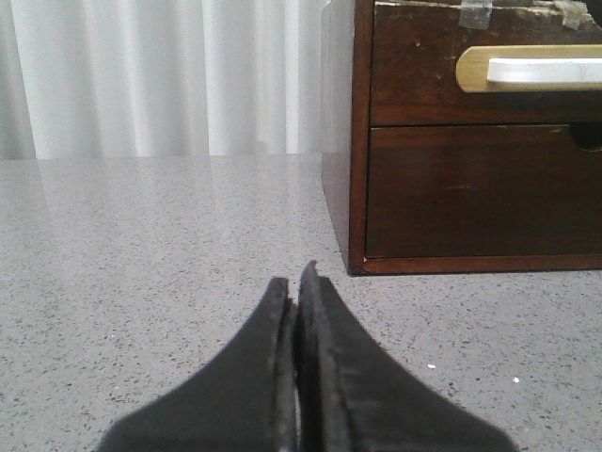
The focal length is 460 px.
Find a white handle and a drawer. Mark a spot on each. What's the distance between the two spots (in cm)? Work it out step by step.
White handle: at (531, 71), depth ≈ 27.8 cm
Drawer: at (461, 190), depth ≈ 33.3 cm
Offset across the image ≈ 7.3 cm
Depth offset = 33.3 − 27.8 = 5.5 cm
Straight-line distance = √(offset across the image² + depth offset²) = √(7.3² + 5.5²) = 9.1 cm
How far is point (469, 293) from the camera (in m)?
0.327
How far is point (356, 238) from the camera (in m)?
0.344
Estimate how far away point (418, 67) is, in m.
0.305
